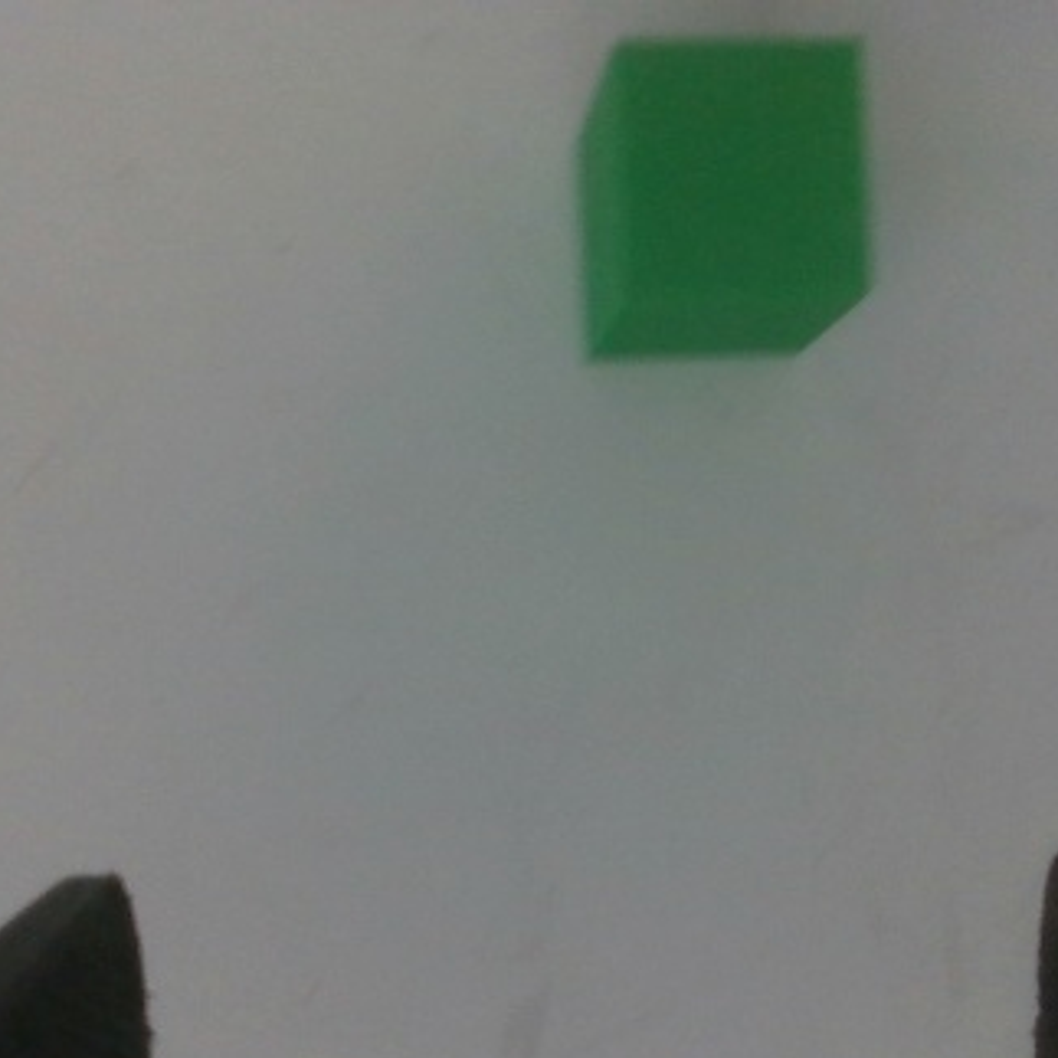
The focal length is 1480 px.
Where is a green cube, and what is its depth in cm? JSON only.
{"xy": [725, 135], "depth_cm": 28.7}
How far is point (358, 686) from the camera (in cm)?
32.3
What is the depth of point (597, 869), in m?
0.33
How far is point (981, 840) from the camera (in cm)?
33.6
